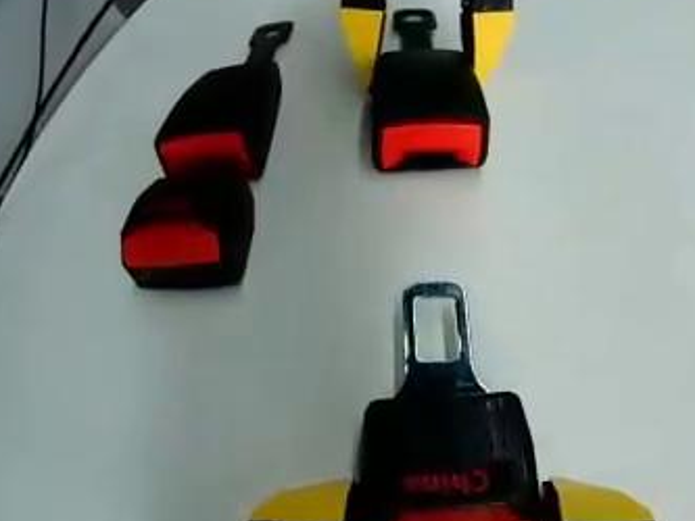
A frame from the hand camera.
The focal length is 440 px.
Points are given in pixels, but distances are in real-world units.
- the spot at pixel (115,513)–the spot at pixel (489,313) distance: 0.16 metres
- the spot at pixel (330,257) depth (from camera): 0.18 metres
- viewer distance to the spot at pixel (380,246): 0.18 metres
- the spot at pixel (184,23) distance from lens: 0.32 metres
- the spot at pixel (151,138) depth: 0.24 metres
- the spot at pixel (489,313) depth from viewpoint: 0.16 metres
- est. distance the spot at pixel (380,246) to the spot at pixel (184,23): 0.29 metres
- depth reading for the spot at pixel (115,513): 0.13 metres
